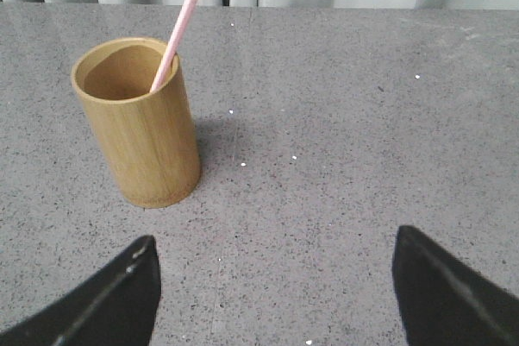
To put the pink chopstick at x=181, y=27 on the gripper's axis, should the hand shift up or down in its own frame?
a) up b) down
a

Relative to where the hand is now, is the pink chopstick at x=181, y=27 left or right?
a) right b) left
b

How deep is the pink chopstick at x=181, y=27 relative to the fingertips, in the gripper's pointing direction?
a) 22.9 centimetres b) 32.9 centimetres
a

